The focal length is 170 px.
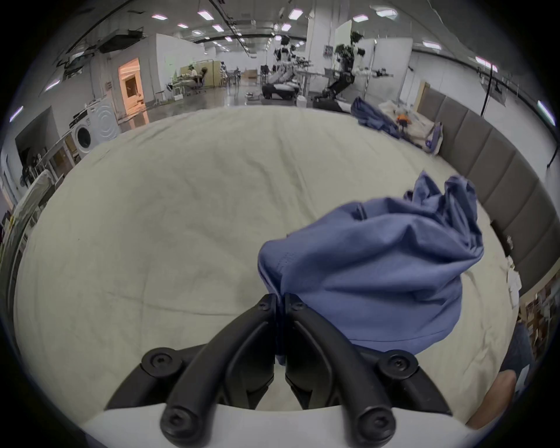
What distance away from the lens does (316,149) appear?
345 mm

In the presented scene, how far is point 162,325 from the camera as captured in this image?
0.114 m

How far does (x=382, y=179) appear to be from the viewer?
0.299 meters

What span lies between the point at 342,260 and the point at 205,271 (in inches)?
5.25

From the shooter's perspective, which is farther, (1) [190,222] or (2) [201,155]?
(2) [201,155]

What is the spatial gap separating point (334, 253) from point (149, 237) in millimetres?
220

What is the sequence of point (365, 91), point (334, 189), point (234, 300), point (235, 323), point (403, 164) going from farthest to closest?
point (365, 91) → point (403, 164) → point (334, 189) → point (234, 300) → point (235, 323)

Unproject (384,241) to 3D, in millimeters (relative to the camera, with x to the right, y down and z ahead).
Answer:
(95, 15, 131)

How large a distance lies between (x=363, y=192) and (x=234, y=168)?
0.229 m

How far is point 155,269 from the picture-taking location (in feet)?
0.489

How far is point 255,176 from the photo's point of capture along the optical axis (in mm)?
261

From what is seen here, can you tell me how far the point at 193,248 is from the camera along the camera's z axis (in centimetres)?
17.2

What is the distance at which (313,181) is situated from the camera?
264 mm

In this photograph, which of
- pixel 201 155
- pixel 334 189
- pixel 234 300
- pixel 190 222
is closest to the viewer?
pixel 234 300

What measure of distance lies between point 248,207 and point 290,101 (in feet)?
12.597

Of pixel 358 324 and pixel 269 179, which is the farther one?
pixel 269 179

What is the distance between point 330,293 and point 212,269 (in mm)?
117

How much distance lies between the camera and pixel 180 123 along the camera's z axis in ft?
1.536

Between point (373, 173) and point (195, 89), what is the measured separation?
683.9cm

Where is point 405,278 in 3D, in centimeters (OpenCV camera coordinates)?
(11.9, 5.1, 12.3)

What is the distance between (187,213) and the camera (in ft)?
0.665

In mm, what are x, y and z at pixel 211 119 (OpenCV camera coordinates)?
(-243, -372, 477)

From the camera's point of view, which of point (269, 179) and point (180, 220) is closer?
point (180, 220)
